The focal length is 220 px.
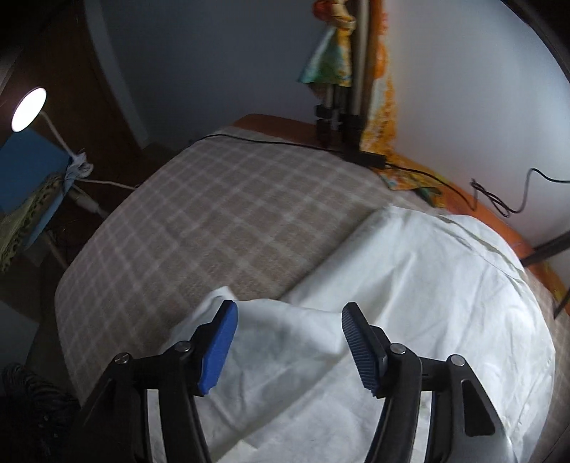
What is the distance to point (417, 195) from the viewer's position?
267 mm

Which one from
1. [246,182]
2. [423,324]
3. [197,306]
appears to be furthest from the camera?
[246,182]

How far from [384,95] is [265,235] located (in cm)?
26.0

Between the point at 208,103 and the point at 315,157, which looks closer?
the point at 315,157

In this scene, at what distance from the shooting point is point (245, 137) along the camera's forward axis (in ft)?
1.351

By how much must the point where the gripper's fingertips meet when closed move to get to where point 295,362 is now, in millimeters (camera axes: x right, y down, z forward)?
(7, 64, 37)

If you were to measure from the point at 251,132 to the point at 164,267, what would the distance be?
32.8cm

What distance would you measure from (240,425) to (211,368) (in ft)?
0.457

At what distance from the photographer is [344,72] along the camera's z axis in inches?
8.71

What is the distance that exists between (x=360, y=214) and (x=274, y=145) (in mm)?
219

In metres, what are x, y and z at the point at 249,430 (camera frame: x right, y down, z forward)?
(-0.033, 0.166, 0.139)

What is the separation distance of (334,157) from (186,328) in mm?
321

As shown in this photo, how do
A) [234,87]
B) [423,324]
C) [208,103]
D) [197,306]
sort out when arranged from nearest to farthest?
[423,324], [197,306], [234,87], [208,103]

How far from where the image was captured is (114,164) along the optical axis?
43.66 inches

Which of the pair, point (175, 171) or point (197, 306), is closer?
point (197, 306)

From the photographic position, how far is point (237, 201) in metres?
0.300

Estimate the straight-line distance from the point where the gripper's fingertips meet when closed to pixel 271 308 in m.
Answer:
0.043

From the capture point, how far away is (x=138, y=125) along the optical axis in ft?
3.827

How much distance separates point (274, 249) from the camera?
0.247 meters

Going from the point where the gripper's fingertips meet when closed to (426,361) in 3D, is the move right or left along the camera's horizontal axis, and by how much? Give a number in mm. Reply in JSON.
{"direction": "right", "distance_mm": 55}

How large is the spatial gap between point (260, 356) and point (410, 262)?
0.582 ft

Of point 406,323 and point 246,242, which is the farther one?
point 246,242

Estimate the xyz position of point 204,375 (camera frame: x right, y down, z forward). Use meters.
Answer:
(-0.028, 0.046, 0.062)

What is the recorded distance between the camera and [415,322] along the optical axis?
174mm

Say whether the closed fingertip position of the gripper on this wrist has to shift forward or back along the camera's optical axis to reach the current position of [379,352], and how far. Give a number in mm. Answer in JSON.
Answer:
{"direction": "back", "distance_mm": 58}

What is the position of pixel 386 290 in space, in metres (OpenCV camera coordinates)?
(0.098, 0.047, 0.198)

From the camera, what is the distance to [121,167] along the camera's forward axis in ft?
3.863
